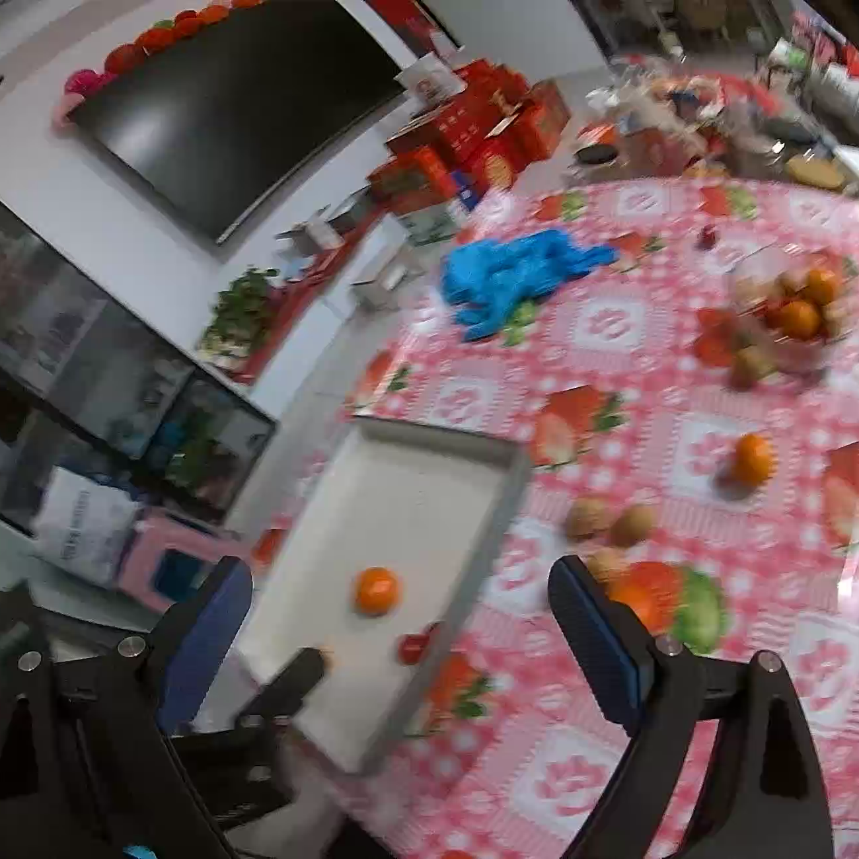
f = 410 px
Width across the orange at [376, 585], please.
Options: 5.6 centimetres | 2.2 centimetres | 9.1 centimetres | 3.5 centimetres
3.5 centimetres
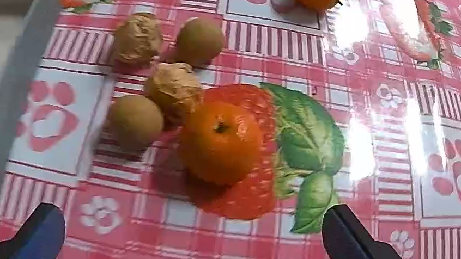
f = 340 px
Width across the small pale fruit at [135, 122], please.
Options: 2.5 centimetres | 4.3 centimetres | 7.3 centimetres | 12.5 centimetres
2.5 centimetres
